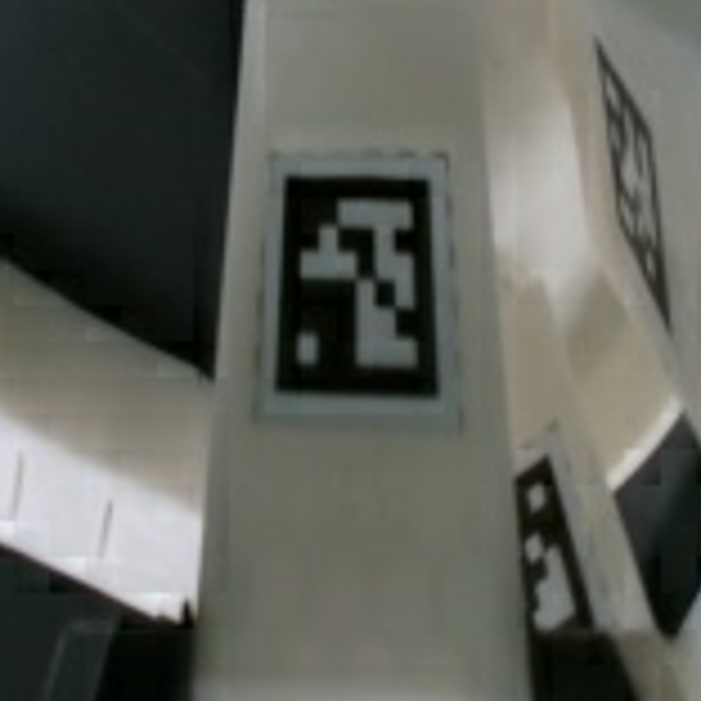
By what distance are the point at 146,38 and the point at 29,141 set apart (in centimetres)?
3.2

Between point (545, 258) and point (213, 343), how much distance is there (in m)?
0.084

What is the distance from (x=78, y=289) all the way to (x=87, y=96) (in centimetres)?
3.1

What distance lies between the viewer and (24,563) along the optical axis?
0.205m

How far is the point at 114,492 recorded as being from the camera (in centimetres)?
16.0

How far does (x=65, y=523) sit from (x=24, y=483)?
10mm

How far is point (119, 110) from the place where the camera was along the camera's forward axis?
0.162 meters

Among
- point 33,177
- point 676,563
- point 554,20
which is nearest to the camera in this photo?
point 554,20

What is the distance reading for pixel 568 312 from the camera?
15.5 cm

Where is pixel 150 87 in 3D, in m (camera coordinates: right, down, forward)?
(-0.046, -0.034, 0.160)

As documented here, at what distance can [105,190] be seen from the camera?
16.8cm

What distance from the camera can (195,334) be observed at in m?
0.183

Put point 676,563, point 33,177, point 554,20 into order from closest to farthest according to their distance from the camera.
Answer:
point 554,20 < point 33,177 < point 676,563

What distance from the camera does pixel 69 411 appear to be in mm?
159

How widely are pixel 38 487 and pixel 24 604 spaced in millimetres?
64

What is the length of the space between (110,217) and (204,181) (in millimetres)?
24

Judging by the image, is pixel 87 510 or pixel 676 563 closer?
pixel 87 510

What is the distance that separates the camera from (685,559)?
0.706ft

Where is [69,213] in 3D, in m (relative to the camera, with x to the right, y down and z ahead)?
(-0.069, -0.019, 0.170)

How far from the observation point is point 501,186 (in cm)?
14.6

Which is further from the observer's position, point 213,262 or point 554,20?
point 213,262

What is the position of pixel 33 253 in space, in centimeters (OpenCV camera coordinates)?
(-7.9, -1.3, 17.2)

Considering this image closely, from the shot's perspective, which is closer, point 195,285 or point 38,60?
point 38,60
